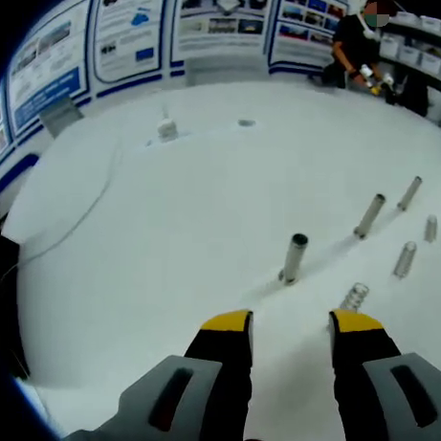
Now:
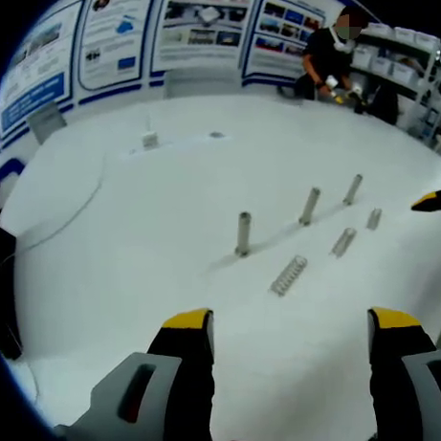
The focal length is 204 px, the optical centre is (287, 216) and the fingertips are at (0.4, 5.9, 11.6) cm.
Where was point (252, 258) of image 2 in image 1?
[301, 286]
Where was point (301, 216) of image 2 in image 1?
[357, 228]
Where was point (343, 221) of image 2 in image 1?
[400, 232]
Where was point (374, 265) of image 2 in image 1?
[436, 287]
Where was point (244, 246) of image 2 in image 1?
[292, 272]
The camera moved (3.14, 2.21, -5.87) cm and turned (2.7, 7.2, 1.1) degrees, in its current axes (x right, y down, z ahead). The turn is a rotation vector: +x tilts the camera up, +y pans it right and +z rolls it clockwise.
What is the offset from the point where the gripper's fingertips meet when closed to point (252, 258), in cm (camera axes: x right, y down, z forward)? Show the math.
Match in image 1: (301, 286)
Lens distortion: small
Without the rotation = (301, 286) rotated by (-2.7, -7.2, -1.1) degrees = (277, 297)
Parallax in y = 297 - 258 = 39 px
Pixels from centre = 297 - 216 = 81 px
Depth = (focal length · move down - pixels from centre · move ahead) / parallax = (204 · 2.21 - 81 · (-5.87)) / 39 = (450.84 - (-475.47)) / 39 = 926.31 / 39 = 23.8 cm
Right of the camera ≈ -4.2 cm
Down from the camera ≈ 5.0 cm
From the fingertips = (right, down, depth) - fingertips = (-4.2, 5.0, 23.8) - (0.4, 5.9, 11.6) = (-4.6, -0.9, 12.2) cm
Would closing now pinch that exact spot? no
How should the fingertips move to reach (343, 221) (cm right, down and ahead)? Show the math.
Match in image 1: (400, 232)
Lens distortion: too large to triangulate
Estimated depth ≈ 31.7 cm
Right of the camera ≈ 9.1 cm
Down from the camera ≈ 0.7 cm
From the fingertips = (right, down, depth) - fingertips = (9.1, 0.7, 31.7) - (0.4, 5.9, 11.6) = (8.7, -5.2, 20.1) cm
Would closing now pinch that exact spot? no
